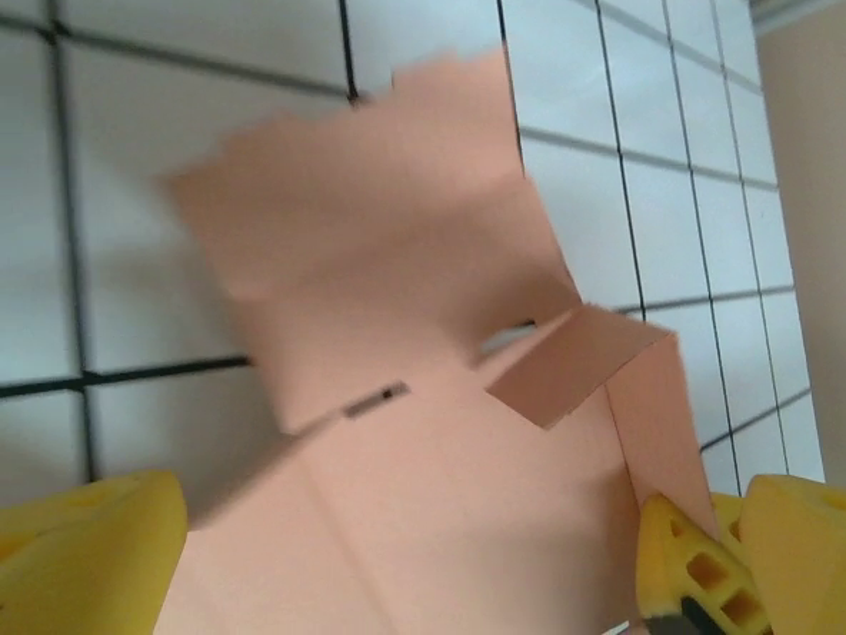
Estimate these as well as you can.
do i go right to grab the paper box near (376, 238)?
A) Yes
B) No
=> B
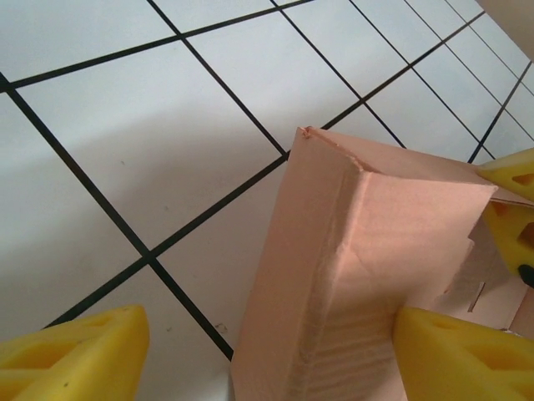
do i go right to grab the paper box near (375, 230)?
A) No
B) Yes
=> B
